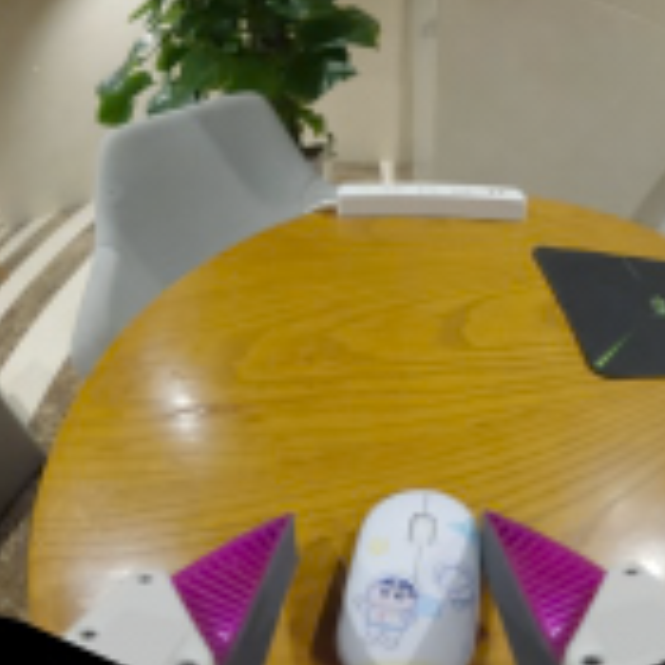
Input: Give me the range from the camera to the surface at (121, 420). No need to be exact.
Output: 27 cm.
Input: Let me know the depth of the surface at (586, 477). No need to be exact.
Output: 20 cm from the camera.
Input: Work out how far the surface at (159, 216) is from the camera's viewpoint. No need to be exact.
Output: 93 cm.
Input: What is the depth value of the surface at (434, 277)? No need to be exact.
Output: Depth: 38 cm.
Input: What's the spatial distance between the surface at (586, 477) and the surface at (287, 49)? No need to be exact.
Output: Roughly 152 cm.
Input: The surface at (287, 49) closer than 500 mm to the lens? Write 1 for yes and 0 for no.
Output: 0
